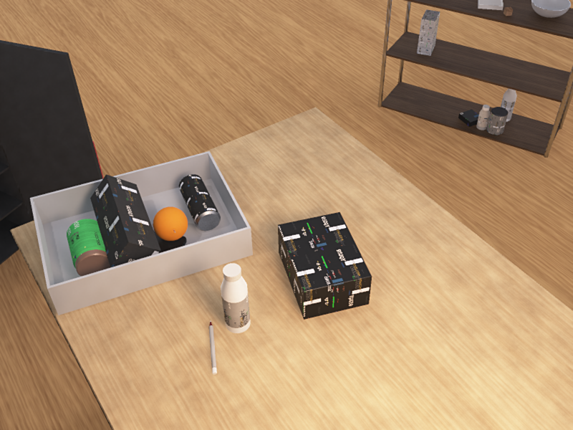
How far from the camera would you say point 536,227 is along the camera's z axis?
2540 mm

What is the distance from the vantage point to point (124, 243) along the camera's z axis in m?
1.187

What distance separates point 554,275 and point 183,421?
1748 millimetres

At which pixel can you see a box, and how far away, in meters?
(324, 265), 1.164 meters

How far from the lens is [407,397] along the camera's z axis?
3.470ft

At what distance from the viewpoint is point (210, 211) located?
1.308 m

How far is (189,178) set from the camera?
138.1 centimetres

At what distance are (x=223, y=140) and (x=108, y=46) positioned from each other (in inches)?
44.82

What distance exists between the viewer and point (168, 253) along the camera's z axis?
1.201 m

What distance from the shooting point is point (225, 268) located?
3.535ft

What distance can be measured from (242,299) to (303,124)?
2.104 feet

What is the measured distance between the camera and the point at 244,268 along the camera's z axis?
1.268 metres

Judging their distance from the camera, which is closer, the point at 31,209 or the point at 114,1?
the point at 31,209

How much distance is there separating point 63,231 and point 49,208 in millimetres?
55

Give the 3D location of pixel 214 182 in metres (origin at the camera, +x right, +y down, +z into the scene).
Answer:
(-0.159, -0.072, 1.438)

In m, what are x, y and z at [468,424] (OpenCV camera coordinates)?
(0.286, 0.328, 1.021)

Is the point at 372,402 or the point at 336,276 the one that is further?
the point at 336,276

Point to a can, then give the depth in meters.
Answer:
[199,202], 1.327 meters

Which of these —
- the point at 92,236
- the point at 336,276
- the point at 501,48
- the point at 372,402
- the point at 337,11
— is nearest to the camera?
the point at 372,402
